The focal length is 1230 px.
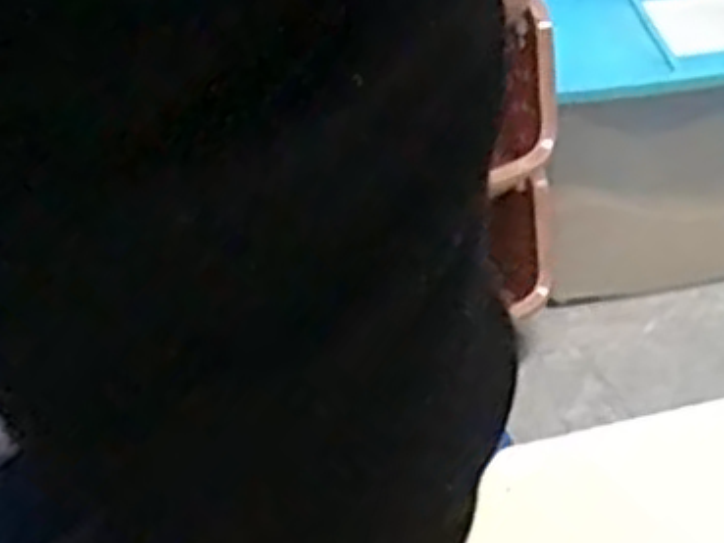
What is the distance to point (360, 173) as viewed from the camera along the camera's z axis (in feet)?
0.85

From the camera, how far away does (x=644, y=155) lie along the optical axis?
1.60 m

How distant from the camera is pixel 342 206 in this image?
0.27 m

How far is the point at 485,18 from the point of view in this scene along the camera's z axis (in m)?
0.22

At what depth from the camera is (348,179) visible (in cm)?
26.2

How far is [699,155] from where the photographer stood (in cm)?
163.5

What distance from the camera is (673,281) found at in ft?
5.52

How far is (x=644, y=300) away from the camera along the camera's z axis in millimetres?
1670

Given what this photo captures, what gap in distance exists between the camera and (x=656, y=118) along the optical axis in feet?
5.17
